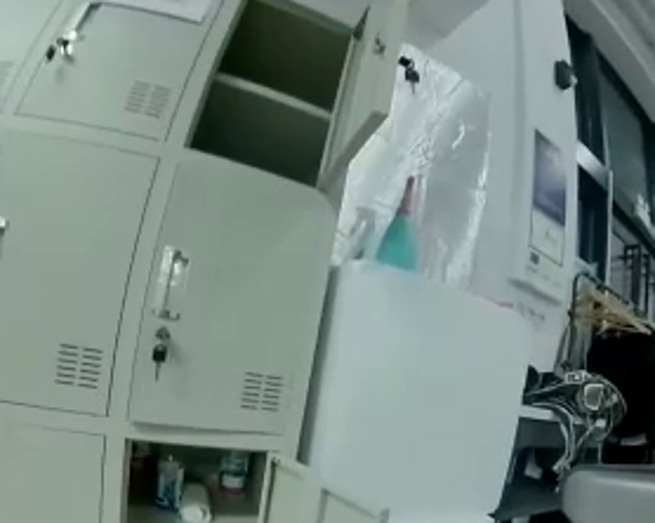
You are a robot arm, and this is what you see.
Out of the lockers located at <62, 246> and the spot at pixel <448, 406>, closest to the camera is the lockers located at <62, 246>.
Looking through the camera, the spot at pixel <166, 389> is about 490 mm away.
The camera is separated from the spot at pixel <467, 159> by 955 mm.
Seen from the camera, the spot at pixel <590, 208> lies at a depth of 2582 mm.
